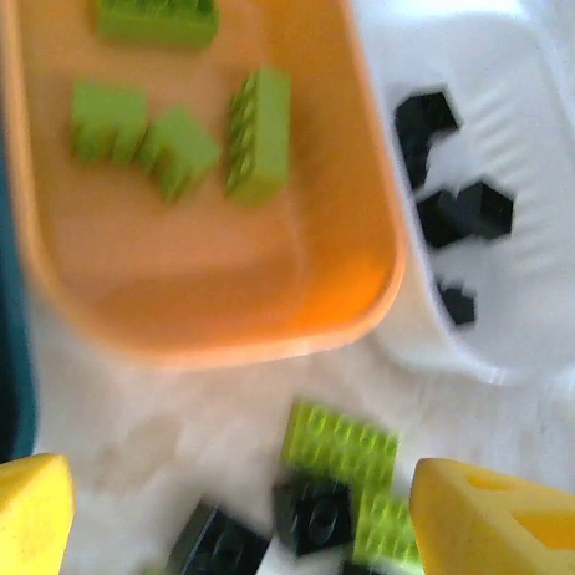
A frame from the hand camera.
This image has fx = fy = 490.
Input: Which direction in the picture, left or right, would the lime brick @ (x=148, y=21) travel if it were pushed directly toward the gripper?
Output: right
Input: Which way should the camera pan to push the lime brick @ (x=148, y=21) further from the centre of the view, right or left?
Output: right
